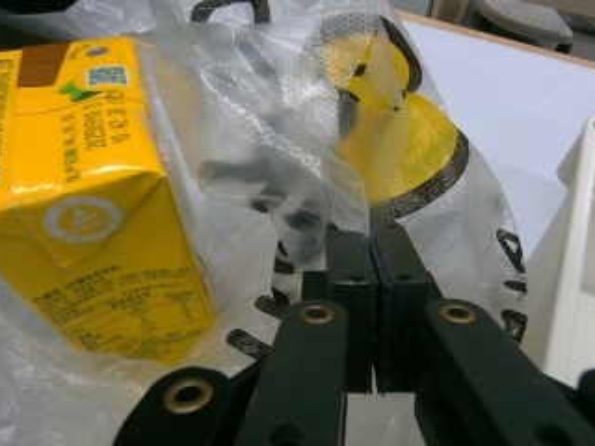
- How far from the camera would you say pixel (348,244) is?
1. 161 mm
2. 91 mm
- 2.
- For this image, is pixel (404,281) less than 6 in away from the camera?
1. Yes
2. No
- 1.
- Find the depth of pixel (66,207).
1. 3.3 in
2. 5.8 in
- 1.
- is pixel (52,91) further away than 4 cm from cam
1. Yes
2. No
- 1.
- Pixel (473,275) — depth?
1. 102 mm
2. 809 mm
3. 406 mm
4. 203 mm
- 1.
